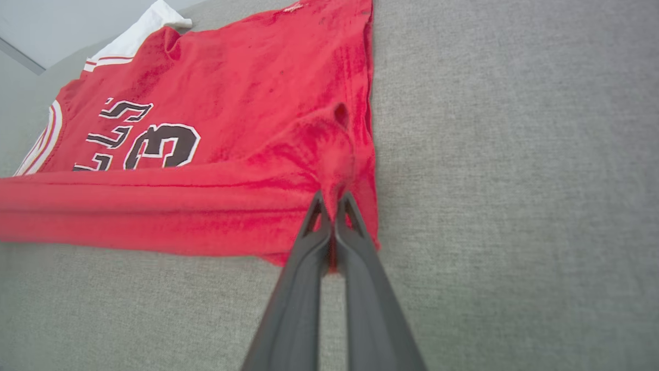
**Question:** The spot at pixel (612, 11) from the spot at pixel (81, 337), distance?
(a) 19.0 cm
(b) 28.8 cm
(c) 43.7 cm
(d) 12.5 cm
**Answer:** (c)

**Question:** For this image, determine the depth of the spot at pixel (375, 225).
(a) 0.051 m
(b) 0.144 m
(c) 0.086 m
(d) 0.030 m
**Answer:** (b)

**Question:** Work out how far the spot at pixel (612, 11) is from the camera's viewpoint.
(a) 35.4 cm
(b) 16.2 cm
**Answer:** (b)

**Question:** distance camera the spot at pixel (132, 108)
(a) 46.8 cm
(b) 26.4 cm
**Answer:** (b)

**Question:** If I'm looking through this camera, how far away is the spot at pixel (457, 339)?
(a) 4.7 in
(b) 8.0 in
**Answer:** (a)

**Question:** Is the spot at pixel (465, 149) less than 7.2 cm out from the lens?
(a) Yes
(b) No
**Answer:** (b)

